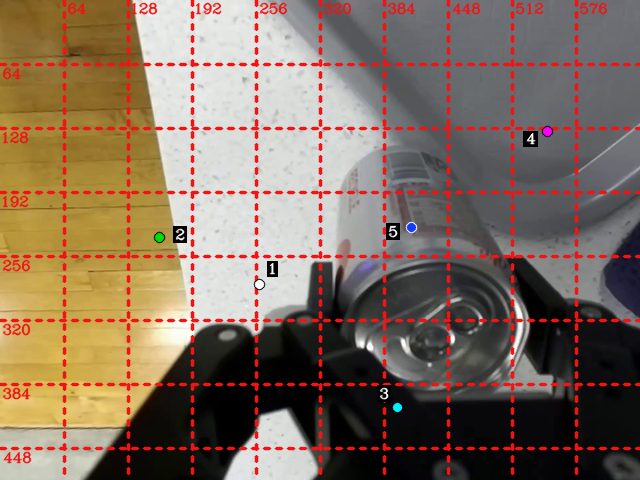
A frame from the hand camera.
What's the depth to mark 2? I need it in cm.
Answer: The camera is 122.7cm from mark 2.
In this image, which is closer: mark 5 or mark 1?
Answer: Mark 5 is nearer the lens.
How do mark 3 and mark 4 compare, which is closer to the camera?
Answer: Pretty sure it's mark 3.
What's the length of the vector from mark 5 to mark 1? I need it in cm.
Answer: About 14.1cm, straight-line.
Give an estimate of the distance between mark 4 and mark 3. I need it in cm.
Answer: ~19.1cm
